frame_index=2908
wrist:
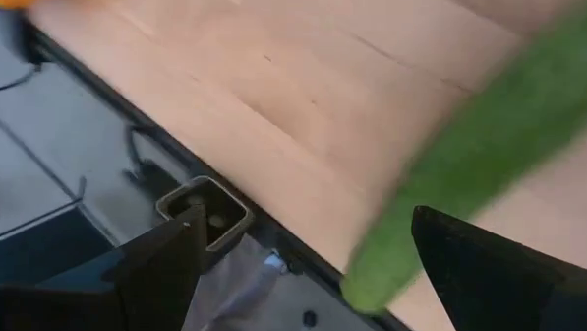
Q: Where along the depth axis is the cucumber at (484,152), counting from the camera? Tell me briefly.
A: Looks like 12.6 centimetres.
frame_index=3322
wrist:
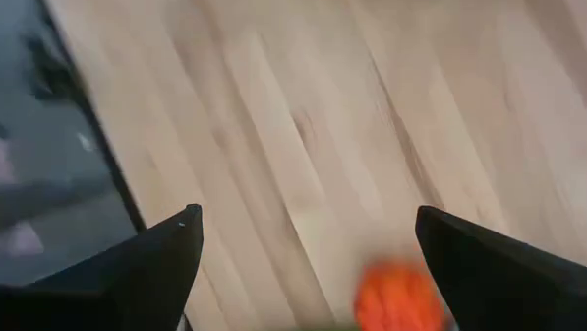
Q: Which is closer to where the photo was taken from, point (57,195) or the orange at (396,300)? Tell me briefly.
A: The nearer one is the orange at (396,300).
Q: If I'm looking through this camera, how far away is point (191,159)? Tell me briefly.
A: Its depth is about 37.0 centimetres.
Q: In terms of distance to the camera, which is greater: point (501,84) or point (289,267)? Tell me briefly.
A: Point (289,267) is farther.
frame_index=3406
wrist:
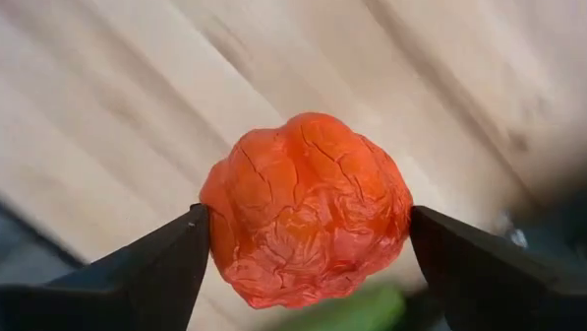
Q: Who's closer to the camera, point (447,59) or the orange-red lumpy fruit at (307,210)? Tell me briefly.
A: It looks like the orange-red lumpy fruit at (307,210) is nearer.
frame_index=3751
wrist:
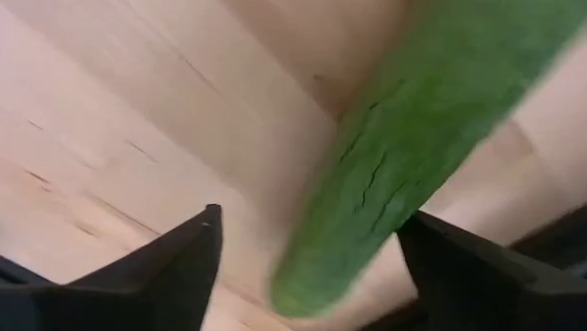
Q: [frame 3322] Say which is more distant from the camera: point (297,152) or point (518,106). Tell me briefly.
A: Point (297,152) is deeper.
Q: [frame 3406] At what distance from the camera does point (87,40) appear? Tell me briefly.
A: 21.4 centimetres.
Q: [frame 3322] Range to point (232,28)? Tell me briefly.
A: Looks like 32.9 centimetres.
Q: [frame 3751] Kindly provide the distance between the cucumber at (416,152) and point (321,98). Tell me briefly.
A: roughly 3.7 centimetres
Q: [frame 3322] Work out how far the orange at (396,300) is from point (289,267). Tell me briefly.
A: It comes to 12.4 centimetres.
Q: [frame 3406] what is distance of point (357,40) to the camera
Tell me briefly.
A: 20.1 centimetres or so.
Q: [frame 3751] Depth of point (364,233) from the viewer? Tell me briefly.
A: It's roughly 10.6 centimetres from the lens.
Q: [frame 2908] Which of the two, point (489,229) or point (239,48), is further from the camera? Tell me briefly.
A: It would be point (239,48).
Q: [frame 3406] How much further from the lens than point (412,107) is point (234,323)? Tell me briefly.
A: About 9.4 centimetres.
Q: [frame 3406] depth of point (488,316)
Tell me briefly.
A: The camera is 7.4 centimetres from point (488,316).
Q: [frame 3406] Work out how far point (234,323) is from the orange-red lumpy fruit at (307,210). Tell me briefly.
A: The distance is about 26.6 centimetres.
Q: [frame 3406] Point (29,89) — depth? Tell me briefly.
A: I'd estimate 23.1 centimetres.
